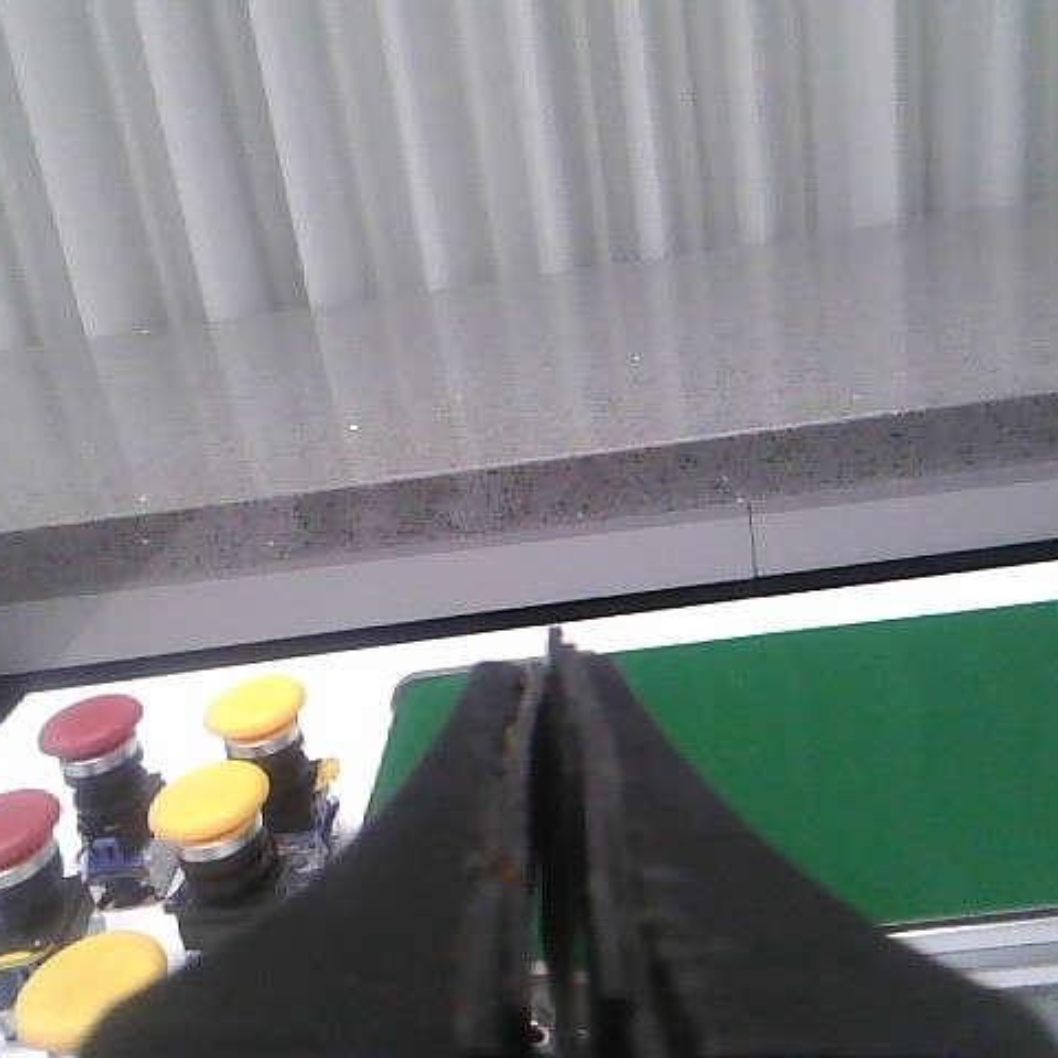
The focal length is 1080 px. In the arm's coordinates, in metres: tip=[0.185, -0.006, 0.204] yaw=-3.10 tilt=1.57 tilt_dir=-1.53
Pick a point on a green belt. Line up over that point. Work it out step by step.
Green belt: pixel (937, 752)
Spot straight below the gripper: below the picture
Error right in the picture ≈ 0.101 m
Error up in the picture ≈ 0.181 m
Picture right, in the arm's axes = (cos(yaw), sin(yaw)) = (cos(-3.10), sin(-3.10)) = (-0.999, -0.042)
Picture up, in the arm's axes = (-sin(yaw), cos(yaw)) = (0.042, -0.999)
Move = error right × picture right + error up × picture up = 0.101 × (-0.999, -0.042) + 0.181 × (0.042, -0.999) = (-0.093, -0.185) m
New position = tip + move = (0.185, -0.006) + (-0.093, -0.185) = (0.092, -0.191) m
Distance to move = √((-0.093)² + (-0.185)²) = 0.207 m
Lined up already (within 0.02 m)? 0.207 ≥ 0.02, so no
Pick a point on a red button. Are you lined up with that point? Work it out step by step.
Red button: pixel (93, 730)
Spot straight below the gripper: below the picture
Error right in the picture ≈ -0.189 m
Error up in the picture ≈ 0.256 m
Picture right, in the arm's axes = (cos(yaw), sin(yaw)) = (cos(-3.10), sin(-3.10)) = (-0.999, -0.042)
Picture up, in the arm's axes = (-sin(yaw), cos(yaw)) = (0.042, -0.999)
Move = error right × picture right + error up × picture up = -0.189 × (-0.999, -0.042) + 0.256 × (0.042, -0.999) = (0.200, -0.248) m
New position = tip + move = (0.185, -0.006) + (0.200, -0.248) = (0.385, -0.254) m
Distance to move = √(0.200² + (-0.248)²) = 0.319 m
Lined up (within 0.02 m)? 0.319 ≥ 0.02, so no
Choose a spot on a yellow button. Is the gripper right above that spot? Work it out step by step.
Yellow button: pixel (210, 801)
Spot straight below the gripper: below the picture
Error right in the picture ≈ -0.129 m
Error up in the picture ≈ 0.202 m
Picture right, in the arm's axes = (cos(yaw), sin(yaw)) = (cos(-3.10), sin(-3.10)) = (-0.999, -0.042)
Picture up, in the arm's axes = (-sin(yaw), cos(yaw)) = (0.042, -0.999)
Move = error right × picture right + error up × picture up = -0.129 × (-0.999, -0.042) + 0.202 × (0.042, -0.999) = (0.137, -0.196) m
New position = tip + move = (0.185, -0.006) + (0.137, -0.196) = (0.322, -0.202) m
Distance to move = √(0.137² + (-0.196)²) = 0.239 m
Lined up (within 0.02 m)? 0.239 ≥ 0.02, so no
